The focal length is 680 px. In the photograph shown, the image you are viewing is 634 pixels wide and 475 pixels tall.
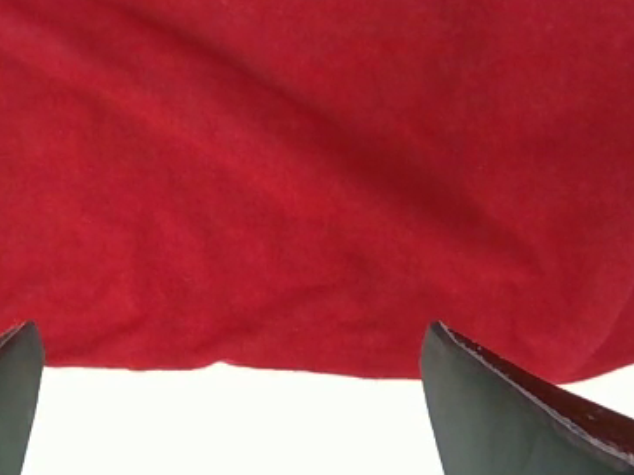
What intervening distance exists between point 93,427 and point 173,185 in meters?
0.117

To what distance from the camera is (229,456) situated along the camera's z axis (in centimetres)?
28.7

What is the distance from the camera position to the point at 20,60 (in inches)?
10.14

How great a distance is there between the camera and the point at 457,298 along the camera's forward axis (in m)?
0.259

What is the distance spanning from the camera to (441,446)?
0.141 meters

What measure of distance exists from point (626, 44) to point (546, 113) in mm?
32

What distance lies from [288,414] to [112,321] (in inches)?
3.25

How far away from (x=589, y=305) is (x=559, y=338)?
0.016 m

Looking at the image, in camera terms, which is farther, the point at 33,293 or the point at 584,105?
the point at 33,293

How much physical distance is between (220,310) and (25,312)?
3.39 inches

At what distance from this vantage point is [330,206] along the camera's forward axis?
0.839 ft

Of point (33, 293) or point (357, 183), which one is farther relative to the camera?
point (33, 293)

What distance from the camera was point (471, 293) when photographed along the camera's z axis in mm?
259

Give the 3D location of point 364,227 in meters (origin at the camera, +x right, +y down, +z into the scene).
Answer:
(0.017, -0.004, 0.256)

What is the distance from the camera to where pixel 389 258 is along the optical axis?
0.258 metres

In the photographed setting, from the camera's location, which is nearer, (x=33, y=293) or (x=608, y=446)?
(x=608, y=446)

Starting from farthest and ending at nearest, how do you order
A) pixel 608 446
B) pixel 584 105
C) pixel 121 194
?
pixel 121 194, pixel 584 105, pixel 608 446

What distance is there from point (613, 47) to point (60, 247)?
216mm

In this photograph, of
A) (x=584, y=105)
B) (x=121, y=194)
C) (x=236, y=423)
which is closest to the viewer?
(x=584, y=105)

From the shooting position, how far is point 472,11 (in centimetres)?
24.0

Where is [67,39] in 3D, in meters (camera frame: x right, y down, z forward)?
(-0.096, -0.077, 0.254)

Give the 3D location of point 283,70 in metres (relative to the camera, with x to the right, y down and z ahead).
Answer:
(-0.013, -0.061, 0.250)

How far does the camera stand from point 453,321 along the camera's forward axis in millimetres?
261
